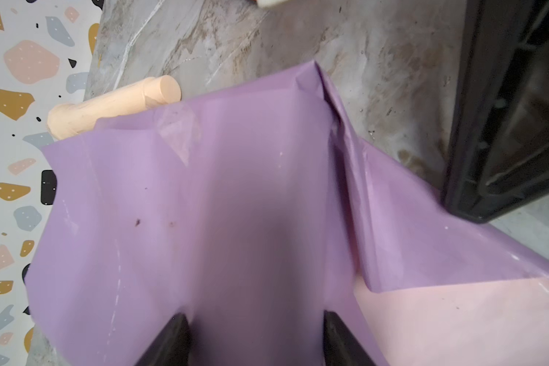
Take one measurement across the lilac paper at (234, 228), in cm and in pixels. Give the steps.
Real size ≈ 22.0 cm
Edge pixels: (45, 228), (496, 229)
Apparent size = √((496 − 45)² + (229 − 228)²) = 451 px
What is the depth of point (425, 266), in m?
0.113
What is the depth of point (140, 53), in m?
0.294
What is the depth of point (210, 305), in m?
0.086
